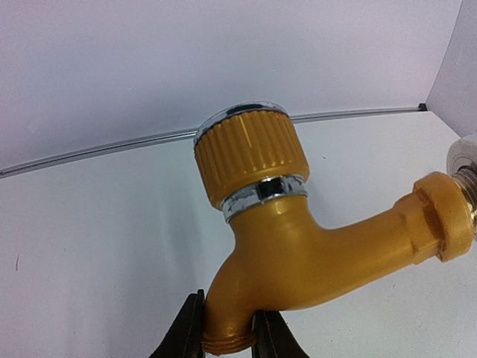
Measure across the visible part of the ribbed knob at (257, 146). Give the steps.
Physical size ≈ 3.6 cm
Edges: (198, 167), (296, 134)
Size in pixels = √((296 - 198)² + (167 - 134)²) = 103 px
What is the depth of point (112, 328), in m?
0.209
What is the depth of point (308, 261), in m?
0.070
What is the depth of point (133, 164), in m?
0.379
